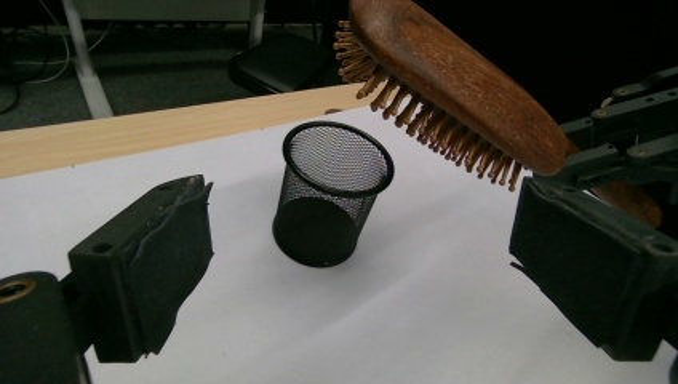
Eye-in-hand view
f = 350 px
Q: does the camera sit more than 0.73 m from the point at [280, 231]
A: no
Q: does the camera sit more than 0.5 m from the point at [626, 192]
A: no
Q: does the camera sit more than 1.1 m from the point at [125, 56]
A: yes
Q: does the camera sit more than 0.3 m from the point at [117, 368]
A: no
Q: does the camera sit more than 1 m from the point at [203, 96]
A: yes
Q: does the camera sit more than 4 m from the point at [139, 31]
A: no
